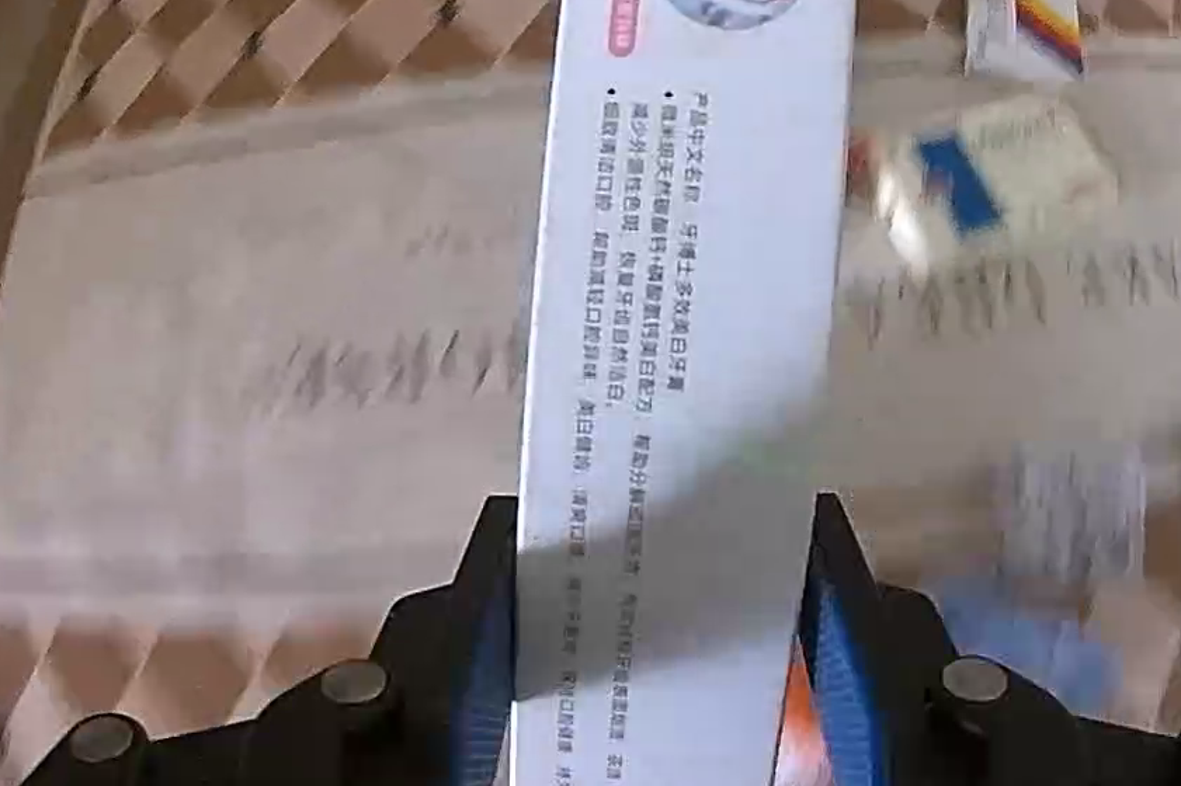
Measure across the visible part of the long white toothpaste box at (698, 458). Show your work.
Physical size ~ 3.8 cm
Edges: (520, 443), (808, 468)
Size in the image = sqrt((808 - 520)**2 + (468 - 443)**2) = 289 px
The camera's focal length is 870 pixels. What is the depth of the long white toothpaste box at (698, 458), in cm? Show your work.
Depth = focal length * physical size / size in the image = 870 * 3.8 / 289 = 11.4 cm
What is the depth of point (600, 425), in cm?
11.2
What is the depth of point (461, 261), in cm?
40.4
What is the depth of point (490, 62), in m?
0.459
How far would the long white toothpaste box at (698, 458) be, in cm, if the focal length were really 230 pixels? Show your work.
Depth = focal length * physical size / size in the image = 230 * 3.8 / 289 = 3.0 cm
